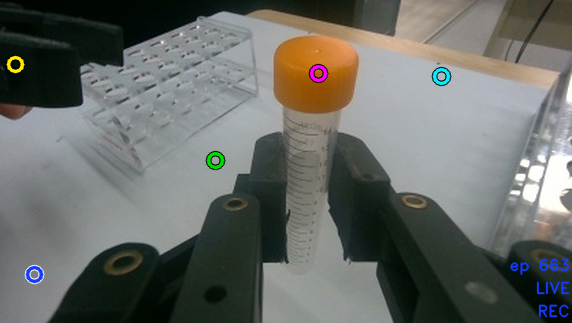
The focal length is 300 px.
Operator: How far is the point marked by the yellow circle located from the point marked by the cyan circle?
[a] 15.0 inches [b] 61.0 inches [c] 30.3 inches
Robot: [a] 15.0 inches
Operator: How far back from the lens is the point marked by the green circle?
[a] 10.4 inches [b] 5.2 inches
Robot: [a] 10.4 inches
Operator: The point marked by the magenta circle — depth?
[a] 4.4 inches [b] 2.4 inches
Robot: [b] 2.4 inches
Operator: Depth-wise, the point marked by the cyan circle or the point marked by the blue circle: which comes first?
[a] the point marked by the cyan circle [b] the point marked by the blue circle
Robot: [b] the point marked by the blue circle
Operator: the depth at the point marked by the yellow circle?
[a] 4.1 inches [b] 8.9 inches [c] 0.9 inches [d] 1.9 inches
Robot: [a] 4.1 inches
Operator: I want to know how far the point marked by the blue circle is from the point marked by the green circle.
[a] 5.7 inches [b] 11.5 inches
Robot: [a] 5.7 inches
